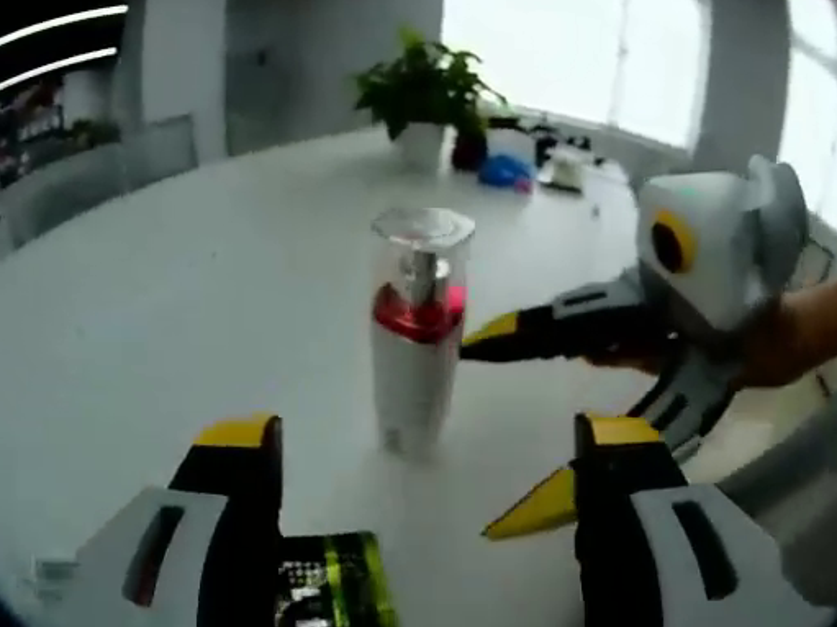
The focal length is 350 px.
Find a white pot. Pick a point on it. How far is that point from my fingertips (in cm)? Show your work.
Where the fingertips would meet: at (410, 404), depth: about 12.4 cm
White pot: at (418, 144), depth: about 82.3 cm
Ahead = object depth - fingertip depth = 82.3 - 12.4 = 69.9 cm
Right of the fingertips: about 0.6 cm
Down from the fingertips: about -36.1 cm
Total distance = sqrt(ahead^2 + right^2 + down^2) = sqrt(69.9^2 + 0.6^2 + (-36.1)^2) = 78.7 cm
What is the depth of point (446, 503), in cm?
18.8
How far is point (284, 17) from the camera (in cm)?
210.3
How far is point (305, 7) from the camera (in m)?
2.073
